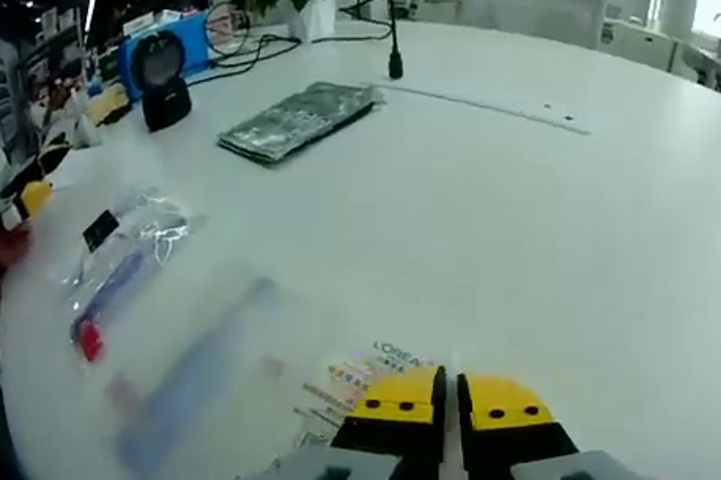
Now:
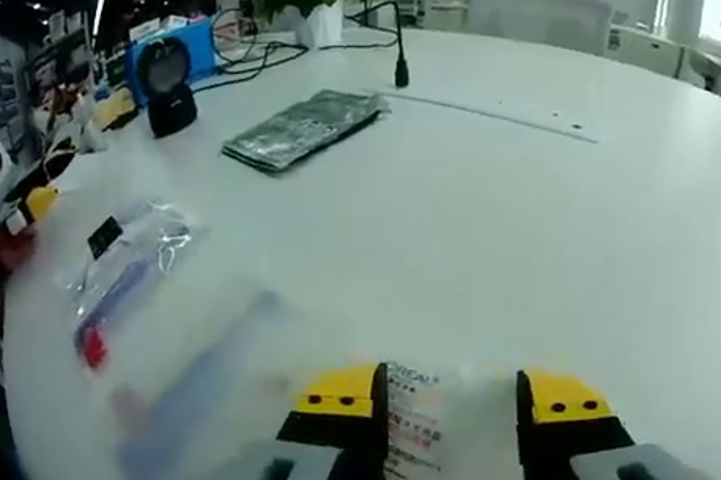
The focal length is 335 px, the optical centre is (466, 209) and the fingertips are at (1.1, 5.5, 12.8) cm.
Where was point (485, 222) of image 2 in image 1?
[480, 209]
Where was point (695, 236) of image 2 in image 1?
[687, 226]
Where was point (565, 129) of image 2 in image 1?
[557, 121]
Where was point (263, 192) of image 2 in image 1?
[258, 183]
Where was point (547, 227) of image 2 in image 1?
[541, 214]
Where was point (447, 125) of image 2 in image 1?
[441, 116]
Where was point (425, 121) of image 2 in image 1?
[419, 113]
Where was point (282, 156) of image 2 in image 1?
[277, 148]
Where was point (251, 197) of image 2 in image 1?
[246, 188]
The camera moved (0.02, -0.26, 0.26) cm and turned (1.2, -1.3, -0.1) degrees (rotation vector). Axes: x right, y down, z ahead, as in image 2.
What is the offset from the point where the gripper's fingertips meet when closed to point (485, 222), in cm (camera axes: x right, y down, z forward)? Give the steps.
Same point in image 1: (480, 209)
Lens distortion: small
Corrected for the turn = (480, 209) rotated by (-1.2, 1.3, 0.1) degrees = (488, 216)
Parallax in y = 216 - 222 = -6 px, too small to triangulate
Depth ≈ 20.6 cm
Right of the camera = (x - centre x) · depth / focal length = (485 - 466) · 20.6 / 335 = 1.2 cm
Down from the camera = (y - centre y) · depth / focal length = (222 - 209) · 20.6 / 335 = 0.8 cm
From the fingertips = (right, down, depth) - fingertips = (1.2, 0.8, 20.6) - (1.1, 5.5, 12.8) = (0.1, -4.7, 7.8) cm
Between the fingers? no
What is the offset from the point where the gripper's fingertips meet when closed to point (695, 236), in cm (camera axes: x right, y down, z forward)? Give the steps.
Same point in image 1: (687, 226)
Lens distortion: too large to triangulate
Depth ≈ 20.2 cm
Right of the camera ≈ 16.7 cm
Down from the camera ≈ 2.0 cm
From the fingertips = (right, down, depth) - fingertips = (16.7, 2.0, 20.2) - (1.1, 5.5, 12.8) = (15.6, -3.5, 7.4) cm
Between the fingers? no
